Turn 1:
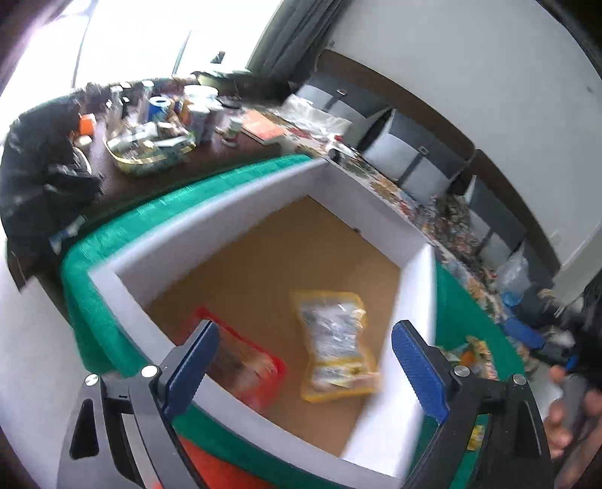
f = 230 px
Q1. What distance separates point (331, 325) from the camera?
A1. 30.6 centimetres

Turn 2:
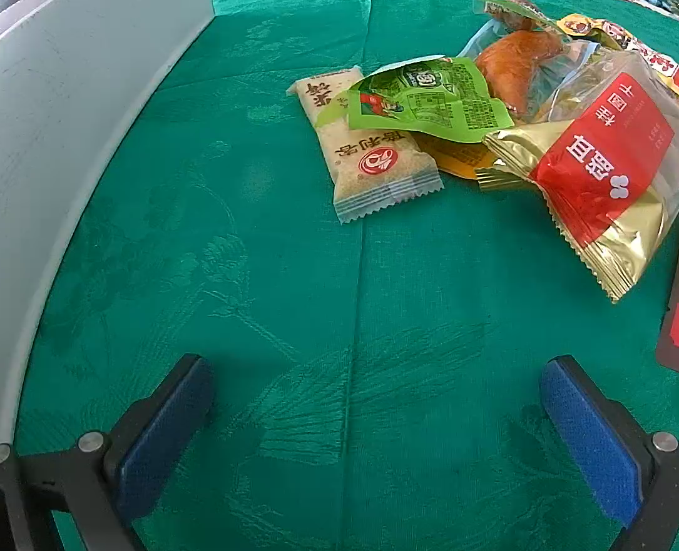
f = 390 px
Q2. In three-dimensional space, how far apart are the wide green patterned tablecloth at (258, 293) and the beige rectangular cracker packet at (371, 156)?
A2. 6.7 centimetres

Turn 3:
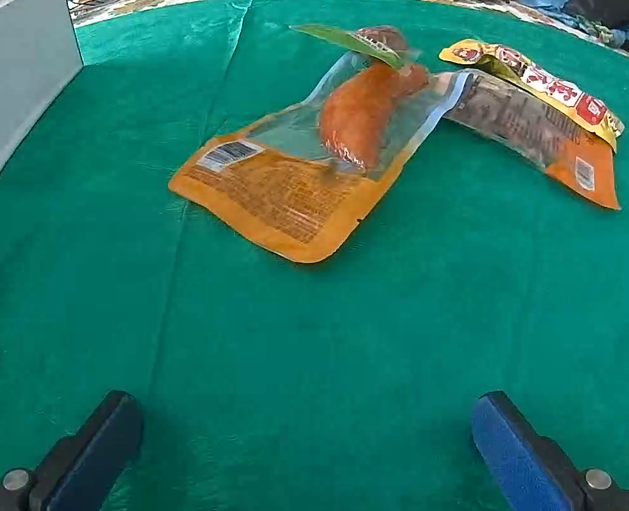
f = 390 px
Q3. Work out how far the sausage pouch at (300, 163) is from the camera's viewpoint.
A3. 17.1 centimetres

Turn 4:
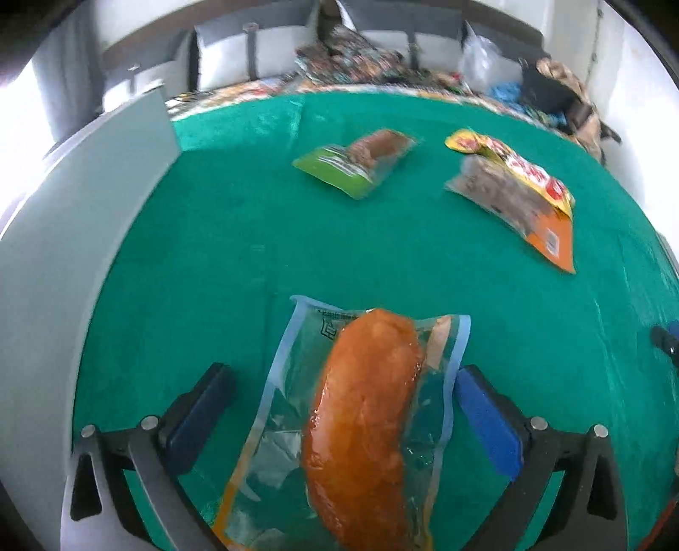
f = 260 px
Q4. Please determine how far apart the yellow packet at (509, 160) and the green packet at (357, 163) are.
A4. 17.4 centimetres

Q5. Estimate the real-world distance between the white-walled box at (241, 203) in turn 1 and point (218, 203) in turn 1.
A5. 4.7 centimetres

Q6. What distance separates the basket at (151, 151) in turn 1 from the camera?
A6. 42.8 centimetres

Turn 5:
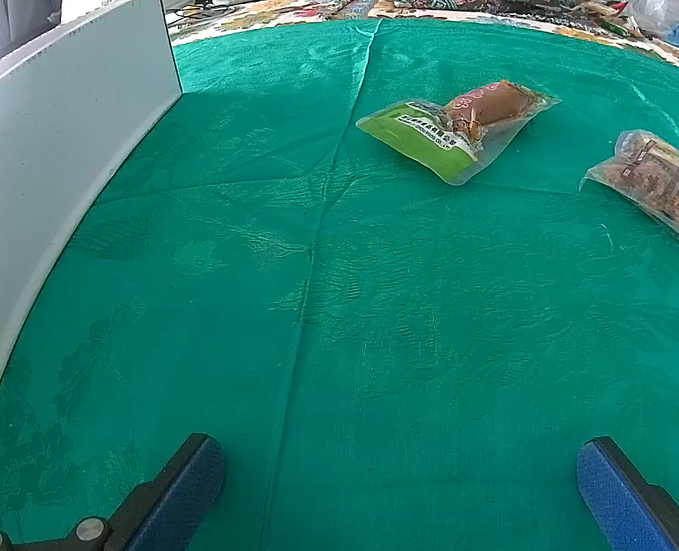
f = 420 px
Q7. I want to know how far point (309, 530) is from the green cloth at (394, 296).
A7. 8.1 centimetres

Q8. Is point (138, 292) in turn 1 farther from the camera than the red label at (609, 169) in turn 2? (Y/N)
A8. Y

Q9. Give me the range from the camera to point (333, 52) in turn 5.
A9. 33.0 centimetres

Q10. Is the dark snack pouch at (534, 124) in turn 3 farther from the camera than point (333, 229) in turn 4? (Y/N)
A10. Y

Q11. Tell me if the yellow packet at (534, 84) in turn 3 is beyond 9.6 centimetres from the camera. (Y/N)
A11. Y

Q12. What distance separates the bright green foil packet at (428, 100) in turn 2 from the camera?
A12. 15.3 centimetres

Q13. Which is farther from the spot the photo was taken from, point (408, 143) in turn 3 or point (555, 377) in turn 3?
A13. point (408, 143) in turn 3

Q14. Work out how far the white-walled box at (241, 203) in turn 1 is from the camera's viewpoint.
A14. 30.8 centimetres

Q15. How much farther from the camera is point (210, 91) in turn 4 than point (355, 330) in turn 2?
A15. 63.4 centimetres

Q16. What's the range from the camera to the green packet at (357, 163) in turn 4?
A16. 18.9 centimetres

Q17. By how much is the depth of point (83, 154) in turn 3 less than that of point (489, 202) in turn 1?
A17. 88.3 centimetres

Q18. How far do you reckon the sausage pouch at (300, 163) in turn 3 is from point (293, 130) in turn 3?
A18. 3.1 centimetres

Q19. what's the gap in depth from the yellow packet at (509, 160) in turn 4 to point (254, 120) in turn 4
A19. 7.9 centimetres

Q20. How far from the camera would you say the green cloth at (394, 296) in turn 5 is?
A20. 14.1 centimetres

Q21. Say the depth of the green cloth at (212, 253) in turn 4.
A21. 15.4 centimetres

